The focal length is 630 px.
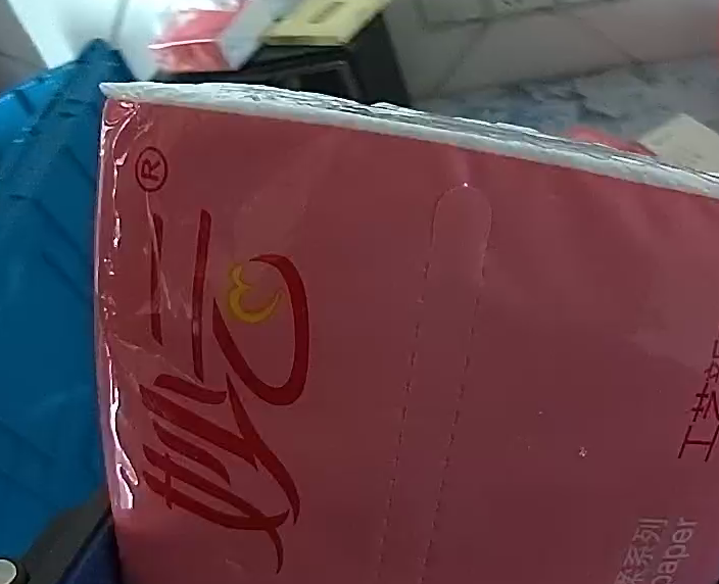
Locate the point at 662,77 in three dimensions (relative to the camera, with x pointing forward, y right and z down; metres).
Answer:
(0.668, 0.367, -0.261)

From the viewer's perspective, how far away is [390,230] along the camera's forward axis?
0.068 metres

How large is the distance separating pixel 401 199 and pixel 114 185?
3.6 centimetres

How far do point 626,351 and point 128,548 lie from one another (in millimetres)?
78

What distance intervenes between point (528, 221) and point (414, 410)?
2.6 centimetres

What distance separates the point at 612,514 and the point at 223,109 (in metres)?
0.068

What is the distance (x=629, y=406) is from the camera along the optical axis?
2.68 inches

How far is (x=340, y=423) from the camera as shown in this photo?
2.95 inches

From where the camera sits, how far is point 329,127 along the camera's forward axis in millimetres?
66

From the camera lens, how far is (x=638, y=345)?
0.066 meters

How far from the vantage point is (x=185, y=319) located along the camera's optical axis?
7.5cm

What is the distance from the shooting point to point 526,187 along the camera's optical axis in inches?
2.51

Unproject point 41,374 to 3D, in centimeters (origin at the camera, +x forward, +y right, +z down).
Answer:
(37.8, -21.3, 5.7)

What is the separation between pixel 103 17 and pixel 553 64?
0.618 metres

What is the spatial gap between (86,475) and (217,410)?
0.397 m

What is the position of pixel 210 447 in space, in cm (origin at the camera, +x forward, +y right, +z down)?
(7.9, -2.0, 2.1)

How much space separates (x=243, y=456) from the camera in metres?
0.079

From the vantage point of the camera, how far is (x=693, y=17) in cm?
62.4
